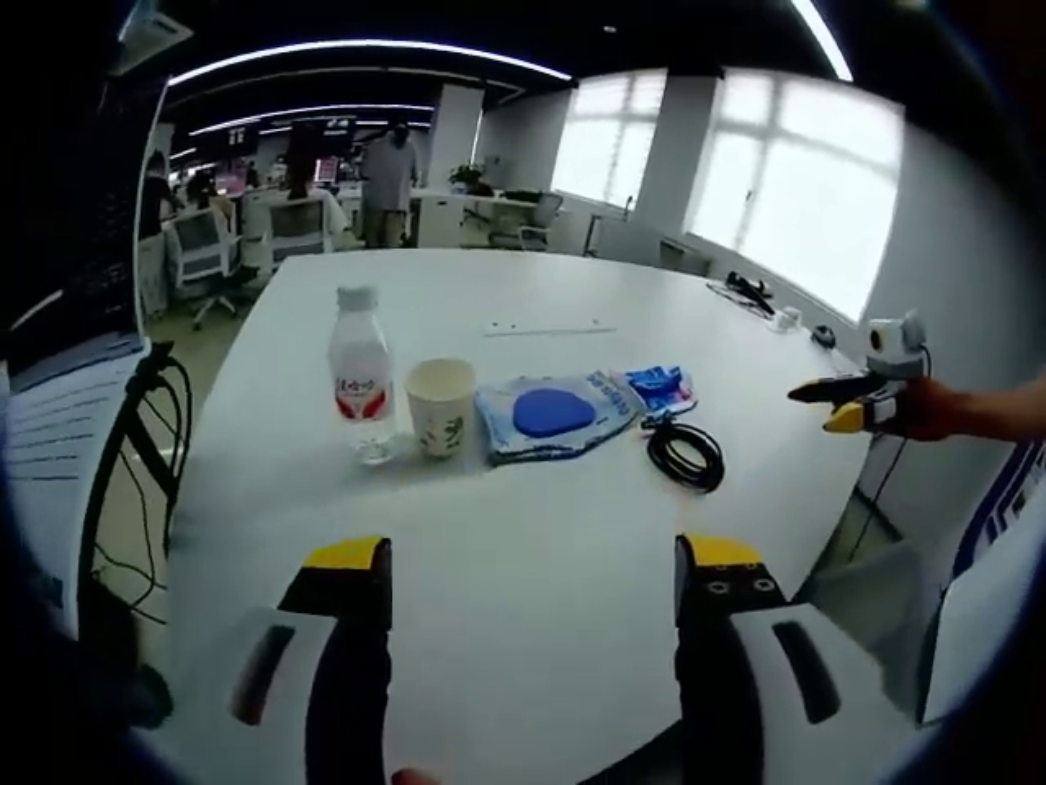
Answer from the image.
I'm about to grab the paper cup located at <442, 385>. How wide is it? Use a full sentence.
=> The breadth of the paper cup located at <442, 385> is about 5.6 cm.
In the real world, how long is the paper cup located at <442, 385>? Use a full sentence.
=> The physical length of the paper cup located at <442, 385> comes to roughly 9.6 cm.
